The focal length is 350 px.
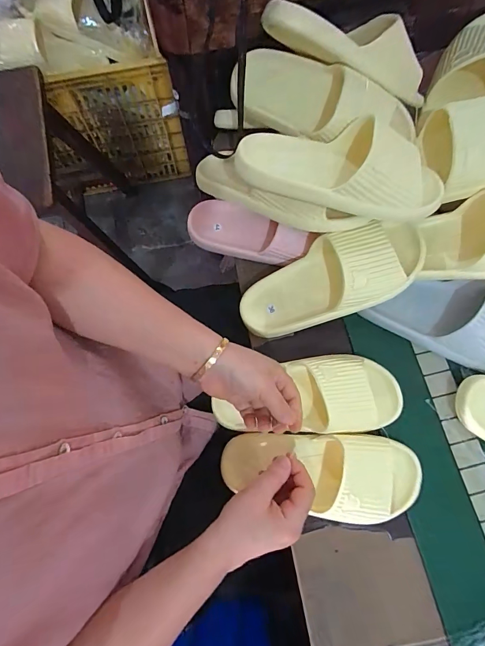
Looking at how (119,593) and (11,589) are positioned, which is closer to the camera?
(11,589)

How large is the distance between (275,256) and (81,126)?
764 mm

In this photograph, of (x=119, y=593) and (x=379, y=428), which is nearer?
(x=119, y=593)

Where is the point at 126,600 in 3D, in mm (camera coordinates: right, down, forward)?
(-107, 255, 325)

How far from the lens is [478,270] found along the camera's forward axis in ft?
1.427

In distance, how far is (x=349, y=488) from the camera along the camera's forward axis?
394mm

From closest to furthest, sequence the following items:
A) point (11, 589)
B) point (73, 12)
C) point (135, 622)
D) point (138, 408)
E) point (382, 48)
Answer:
point (11, 589)
point (135, 622)
point (138, 408)
point (382, 48)
point (73, 12)

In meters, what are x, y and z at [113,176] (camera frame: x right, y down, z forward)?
(-0.405, -0.461, 1.110)

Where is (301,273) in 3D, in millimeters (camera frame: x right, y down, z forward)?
(81, -67, 483)

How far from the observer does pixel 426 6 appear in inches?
18.63

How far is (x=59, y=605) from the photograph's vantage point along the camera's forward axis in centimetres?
27.0

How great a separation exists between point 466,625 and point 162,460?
1.280 ft

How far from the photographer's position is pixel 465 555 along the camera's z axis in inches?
16.78

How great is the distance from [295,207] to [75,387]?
1.026 ft

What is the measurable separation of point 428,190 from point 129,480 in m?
0.456

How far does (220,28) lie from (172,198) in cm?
71.5

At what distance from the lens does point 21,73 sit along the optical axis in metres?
0.711

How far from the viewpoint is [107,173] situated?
1.094m

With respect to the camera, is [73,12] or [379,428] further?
[73,12]

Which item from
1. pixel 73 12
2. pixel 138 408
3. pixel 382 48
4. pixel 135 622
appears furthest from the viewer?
pixel 73 12

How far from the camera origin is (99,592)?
0.321 metres

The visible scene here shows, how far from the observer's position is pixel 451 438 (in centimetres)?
46.4

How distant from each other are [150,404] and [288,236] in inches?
11.23
